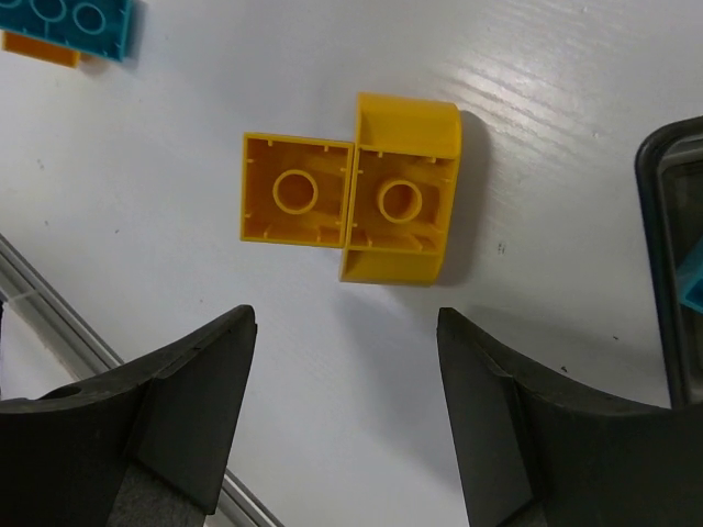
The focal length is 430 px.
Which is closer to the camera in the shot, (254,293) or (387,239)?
(387,239)

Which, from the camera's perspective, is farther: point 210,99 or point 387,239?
point 210,99

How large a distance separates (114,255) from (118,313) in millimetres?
39

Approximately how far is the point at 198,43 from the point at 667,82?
0.618 ft

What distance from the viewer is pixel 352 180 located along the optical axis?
12.6cm

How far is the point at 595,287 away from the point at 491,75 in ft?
0.250

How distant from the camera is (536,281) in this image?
0.145m

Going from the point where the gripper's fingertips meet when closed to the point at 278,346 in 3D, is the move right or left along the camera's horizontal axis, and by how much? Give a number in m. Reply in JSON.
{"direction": "left", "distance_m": 0.035}

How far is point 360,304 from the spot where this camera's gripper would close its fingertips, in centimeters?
3.3

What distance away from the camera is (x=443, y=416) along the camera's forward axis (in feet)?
0.566

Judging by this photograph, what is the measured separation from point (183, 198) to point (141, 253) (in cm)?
5.4

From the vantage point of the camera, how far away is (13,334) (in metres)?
0.344

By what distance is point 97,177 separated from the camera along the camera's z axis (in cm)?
26.0

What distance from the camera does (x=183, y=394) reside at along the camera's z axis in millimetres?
91

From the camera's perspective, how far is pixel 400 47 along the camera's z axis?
0.153 metres

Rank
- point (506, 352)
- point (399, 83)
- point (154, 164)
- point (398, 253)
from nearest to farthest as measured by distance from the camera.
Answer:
1. point (506, 352)
2. point (398, 253)
3. point (399, 83)
4. point (154, 164)

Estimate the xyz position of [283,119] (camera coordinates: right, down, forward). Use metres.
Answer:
(-0.033, -0.060, 0.184)

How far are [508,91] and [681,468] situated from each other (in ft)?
0.408

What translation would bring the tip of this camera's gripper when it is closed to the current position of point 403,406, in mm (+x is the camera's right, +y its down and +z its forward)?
(24, 43, 32)

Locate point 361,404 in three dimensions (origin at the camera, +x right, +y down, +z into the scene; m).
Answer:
(0.000, 0.064, 0.192)

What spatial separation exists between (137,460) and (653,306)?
5.51 inches

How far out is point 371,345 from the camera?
0.183 m

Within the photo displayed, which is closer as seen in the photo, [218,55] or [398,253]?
[398,253]

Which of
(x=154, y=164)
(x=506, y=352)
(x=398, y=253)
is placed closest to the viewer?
(x=506, y=352)

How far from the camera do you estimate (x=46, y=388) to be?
33.7cm

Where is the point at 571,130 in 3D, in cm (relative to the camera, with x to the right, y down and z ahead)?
(6.5, -4.0, 13.2)

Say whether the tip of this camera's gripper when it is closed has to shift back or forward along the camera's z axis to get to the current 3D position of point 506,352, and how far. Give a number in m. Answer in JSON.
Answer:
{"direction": "back", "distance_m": 0.049}
